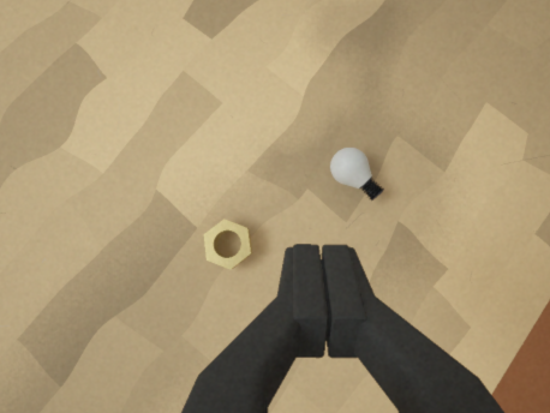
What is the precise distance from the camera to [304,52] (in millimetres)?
254

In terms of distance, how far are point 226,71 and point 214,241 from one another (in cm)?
14.7

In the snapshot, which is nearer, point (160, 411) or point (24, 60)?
point (160, 411)

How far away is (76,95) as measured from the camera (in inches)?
9.76

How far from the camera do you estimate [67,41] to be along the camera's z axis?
25.5 cm

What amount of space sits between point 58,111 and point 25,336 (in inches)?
6.93

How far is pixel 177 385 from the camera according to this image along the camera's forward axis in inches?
8.41

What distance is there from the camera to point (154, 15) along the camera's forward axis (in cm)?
25.9

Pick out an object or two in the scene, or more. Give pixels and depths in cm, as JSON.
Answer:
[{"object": "nut", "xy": [214, 243], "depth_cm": 21.6}, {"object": "bulb", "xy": [354, 172], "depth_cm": 21.0}]

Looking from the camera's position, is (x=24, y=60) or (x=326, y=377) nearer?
(x=326, y=377)

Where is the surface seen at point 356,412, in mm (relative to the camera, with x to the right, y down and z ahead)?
(60, 151, 210)

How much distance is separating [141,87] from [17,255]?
162mm

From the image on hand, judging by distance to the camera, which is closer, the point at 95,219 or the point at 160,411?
the point at 160,411

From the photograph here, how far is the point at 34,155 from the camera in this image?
24.0cm

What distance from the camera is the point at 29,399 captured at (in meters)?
0.213

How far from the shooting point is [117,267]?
0.744 ft

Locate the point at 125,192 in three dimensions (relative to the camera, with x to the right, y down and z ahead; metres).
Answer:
(-0.118, -0.011, 0.235)

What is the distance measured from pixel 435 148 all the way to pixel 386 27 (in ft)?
0.390
